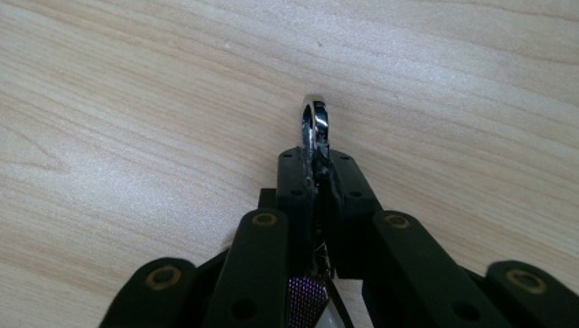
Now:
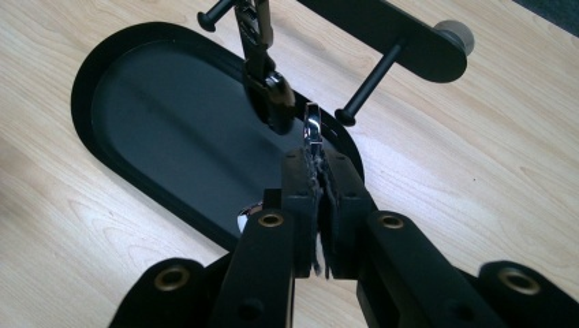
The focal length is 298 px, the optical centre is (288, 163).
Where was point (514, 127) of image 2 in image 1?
out of view
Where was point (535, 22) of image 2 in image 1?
out of view
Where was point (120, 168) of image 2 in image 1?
out of view
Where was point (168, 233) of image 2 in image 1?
out of view
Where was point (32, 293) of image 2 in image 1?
out of view
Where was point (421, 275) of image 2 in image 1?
on the gripper
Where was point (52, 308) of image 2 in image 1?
out of view
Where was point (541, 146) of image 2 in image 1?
out of view
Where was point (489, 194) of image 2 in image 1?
out of view
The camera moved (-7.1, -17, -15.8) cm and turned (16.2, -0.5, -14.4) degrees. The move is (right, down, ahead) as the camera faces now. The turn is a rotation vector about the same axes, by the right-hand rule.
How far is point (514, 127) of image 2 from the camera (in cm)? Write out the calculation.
In image 1: out of view, so can't triangulate
Estimated depth ≈ 31.4 cm
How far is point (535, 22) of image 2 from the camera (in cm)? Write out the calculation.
In image 1: out of view, so can't triangulate
Estimated depth ≈ 34.0 cm
